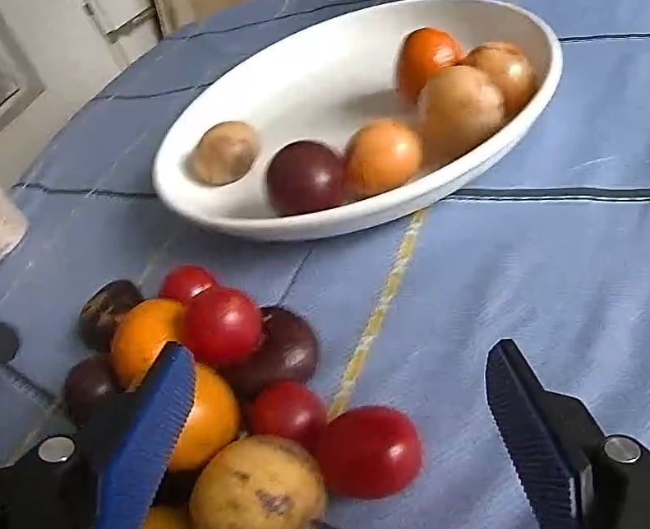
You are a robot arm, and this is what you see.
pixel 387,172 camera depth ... 23.2cm
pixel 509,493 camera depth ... 14.0cm
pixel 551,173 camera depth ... 22.6cm
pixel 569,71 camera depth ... 27.6cm
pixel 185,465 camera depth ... 14.9cm
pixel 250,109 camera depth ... 37.1cm
